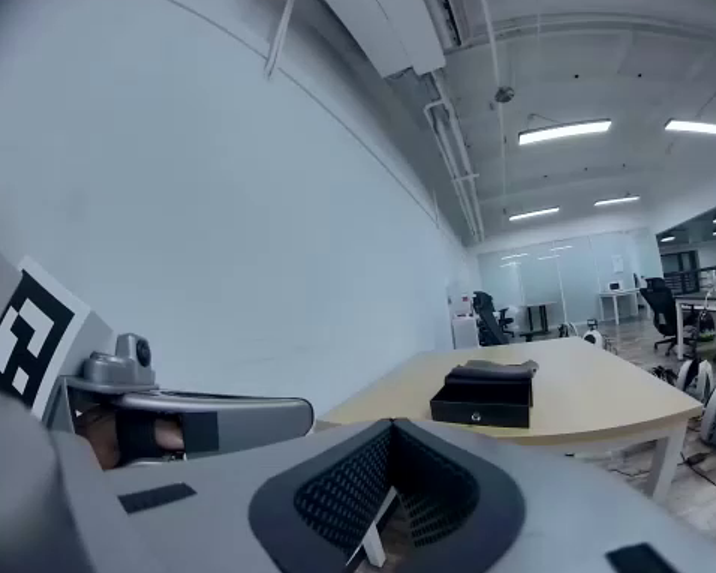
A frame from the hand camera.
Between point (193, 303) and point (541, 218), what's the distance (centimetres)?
That's roughly 607.5 cm.
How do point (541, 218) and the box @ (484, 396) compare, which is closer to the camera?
the box @ (484, 396)
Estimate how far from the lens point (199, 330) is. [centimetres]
Estimated at 48.7 cm.
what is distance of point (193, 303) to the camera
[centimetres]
That's 48.9 cm.
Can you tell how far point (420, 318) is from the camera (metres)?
About 1.664 m.
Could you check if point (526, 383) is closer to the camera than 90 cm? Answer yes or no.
yes
